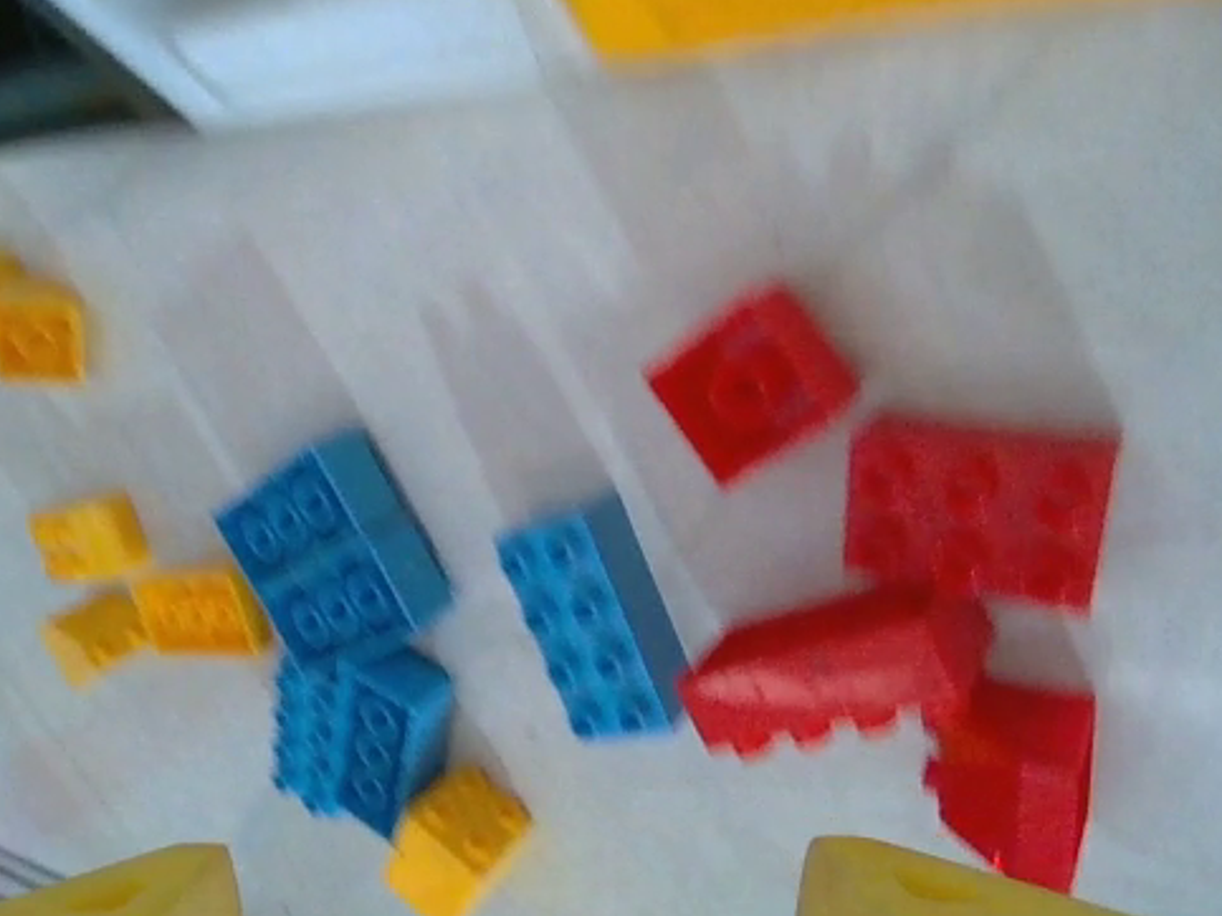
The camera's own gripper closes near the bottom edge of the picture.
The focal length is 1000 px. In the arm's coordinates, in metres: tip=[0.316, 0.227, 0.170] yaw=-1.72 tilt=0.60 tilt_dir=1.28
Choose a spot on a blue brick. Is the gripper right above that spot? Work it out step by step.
Blue brick: at (575, 565)
Going straight down, the gripper lands at: (898, 474)
Offset right in the picture ≈ -0.075 m
Offset up in the picture ≈ -0.040 m
Picture right, in the arm's axes = (cos(yaw), sin(yaw)) = (cos(-1.72), sin(-1.72)) = (-0.149, -0.989)
Picture up, in the arm's axes = (-sin(yaw), cos(yaw)) = (0.989, -0.149)
Move = offset right · picture right + offset up · picture up = -0.075 · (-0.149, -0.989) + (-0.040) · (0.989, -0.149) = (-0.028, 0.080) m
Goal = tip + move = (0.316, 0.227) + (-0.028, 0.080) = (0.288, 0.307) m
Distance to move = √((-0.028)² + 0.080²) = 0.085 m
Lined up (within 0.02 m)? 0.085 ≥ 0.02, so no
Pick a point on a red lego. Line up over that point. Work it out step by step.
Red lego: at (760, 380)
Going straight down, the gripper lands at: (898, 474)
Offset right in the picture ≈ -0.030 m
Offset up in the picture ≈ 0.016 m
Picture right, in the arm's axes = (cos(yaw), sin(yaw)) = (cos(-1.72), sin(-1.72)) = (-0.149, -0.989)
Picture up, in the arm's axes = (-sin(yaw), cos(yaw)) = (0.989, -0.149)
Move = offset right · picture right + offset up · picture up = -0.030 · (-0.149, -0.989) + 0.016 · (0.989, -0.149) = (0.020, 0.027) m
Goal = tip + move = (0.316, 0.227) + (0.020, 0.027) = (0.336, 0.254) m
Distance to move = √(0.020² + 0.027²) = 0.034 m
Lined up to begin with (within 0.02 m)? 0.034 ≥ 0.02, so no
